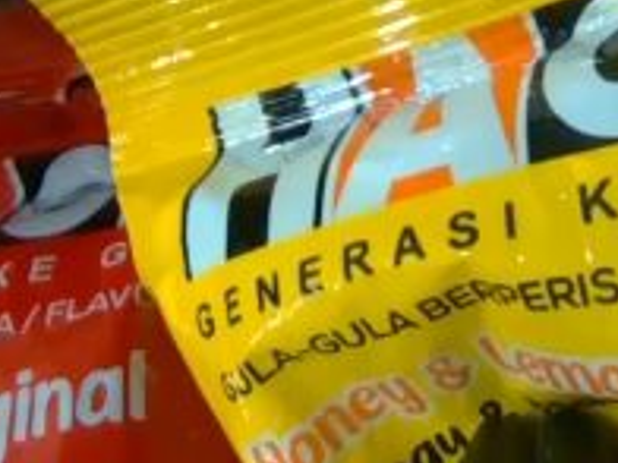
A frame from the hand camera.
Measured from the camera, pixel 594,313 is 89mm away.
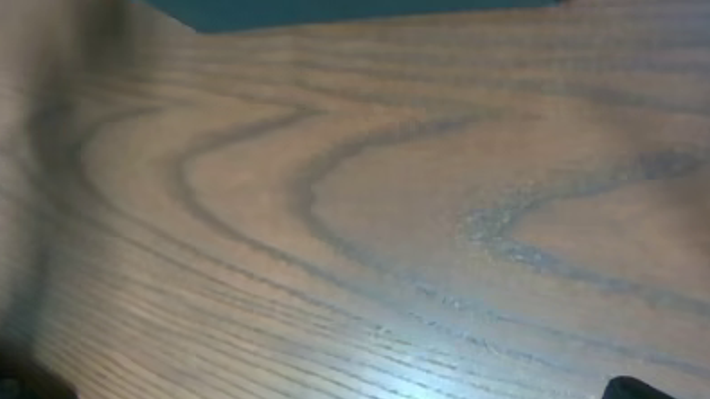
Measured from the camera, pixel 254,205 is 301mm away.
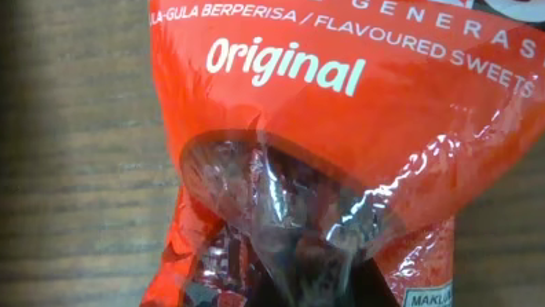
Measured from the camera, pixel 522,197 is 116mm away.
